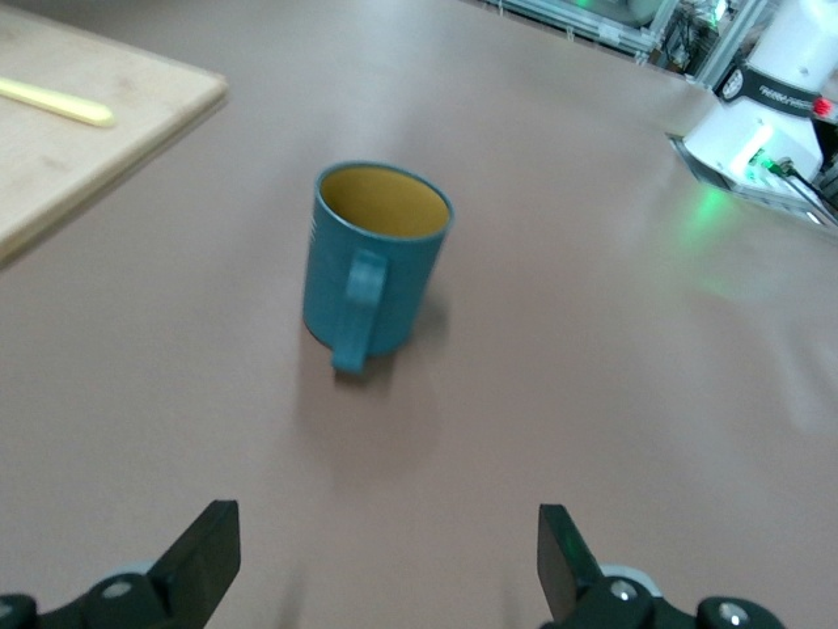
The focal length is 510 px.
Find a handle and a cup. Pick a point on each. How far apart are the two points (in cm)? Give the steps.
Handle: pixel (368, 274), depth ≈ 25.5 cm
Cup: pixel (382, 222), depth ≈ 32.9 cm
Offset in the image plane ≈ 4.1 cm
Depth offset = 32.9 - 25.5 = 7.4 cm
Straight-line distance = √(offset in the image plane² + depth offset²) = √(4.1² + 7.4²) = 8.5 cm
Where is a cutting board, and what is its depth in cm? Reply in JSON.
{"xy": [59, 160], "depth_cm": 36.0}
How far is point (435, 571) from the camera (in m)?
0.23
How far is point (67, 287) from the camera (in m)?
0.30
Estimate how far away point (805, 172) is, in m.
0.76
